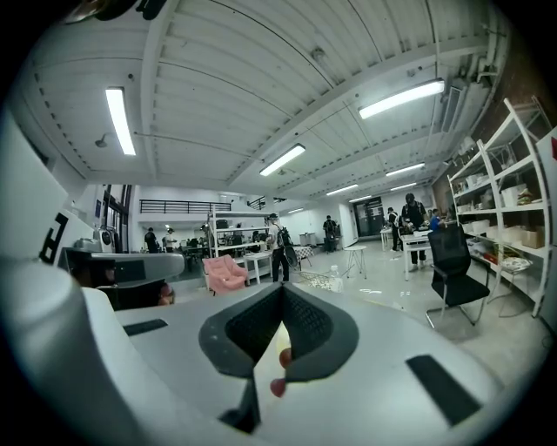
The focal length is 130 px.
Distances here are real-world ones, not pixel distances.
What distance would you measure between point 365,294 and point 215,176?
4387 millimetres

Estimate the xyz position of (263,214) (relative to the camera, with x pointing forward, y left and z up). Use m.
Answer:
(3.929, 0.566, 0.103)

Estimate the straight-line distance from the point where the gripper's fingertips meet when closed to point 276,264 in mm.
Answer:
2794

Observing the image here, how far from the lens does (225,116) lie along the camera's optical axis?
1560 millimetres

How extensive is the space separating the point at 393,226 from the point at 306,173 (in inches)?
136.84

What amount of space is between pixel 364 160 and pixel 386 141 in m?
0.955

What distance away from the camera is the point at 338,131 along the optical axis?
2132 mm

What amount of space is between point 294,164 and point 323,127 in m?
1.361

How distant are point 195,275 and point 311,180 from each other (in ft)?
14.872

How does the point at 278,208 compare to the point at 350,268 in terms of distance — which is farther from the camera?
the point at 278,208

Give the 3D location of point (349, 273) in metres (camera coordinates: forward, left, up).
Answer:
(2.868, -1.645, -1.365)

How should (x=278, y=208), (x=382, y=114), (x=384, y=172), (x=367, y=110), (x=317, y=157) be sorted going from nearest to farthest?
1. (x=367, y=110)
2. (x=382, y=114)
3. (x=317, y=157)
4. (x=384, y=172)
5. (x=278, y=208)

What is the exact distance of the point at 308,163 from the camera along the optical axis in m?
3.311

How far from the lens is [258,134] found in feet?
6.838

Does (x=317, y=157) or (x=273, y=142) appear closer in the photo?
(x=273, y=142)

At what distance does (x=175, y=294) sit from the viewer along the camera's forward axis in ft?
7.647

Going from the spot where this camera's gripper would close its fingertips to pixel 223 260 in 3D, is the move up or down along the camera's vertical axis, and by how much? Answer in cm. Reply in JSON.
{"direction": "down", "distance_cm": 89.9}

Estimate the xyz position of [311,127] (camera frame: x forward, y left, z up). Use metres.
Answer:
(2.020, -0.511, 1.591)

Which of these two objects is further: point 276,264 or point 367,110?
point 276,264

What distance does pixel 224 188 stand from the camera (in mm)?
3737

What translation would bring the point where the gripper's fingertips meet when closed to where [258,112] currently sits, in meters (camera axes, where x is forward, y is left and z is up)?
(1.500, 0.344, 1.594)

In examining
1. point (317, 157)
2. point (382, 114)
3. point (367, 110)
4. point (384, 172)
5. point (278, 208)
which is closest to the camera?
point (367, 110)

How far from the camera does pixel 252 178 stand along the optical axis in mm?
3815

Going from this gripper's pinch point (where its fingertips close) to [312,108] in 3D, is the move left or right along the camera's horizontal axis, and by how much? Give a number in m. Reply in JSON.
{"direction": "right", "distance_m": 0.434}

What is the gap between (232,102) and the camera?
1354 mm

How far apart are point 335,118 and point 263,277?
4.000 m

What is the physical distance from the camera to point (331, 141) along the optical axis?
95.97 inches
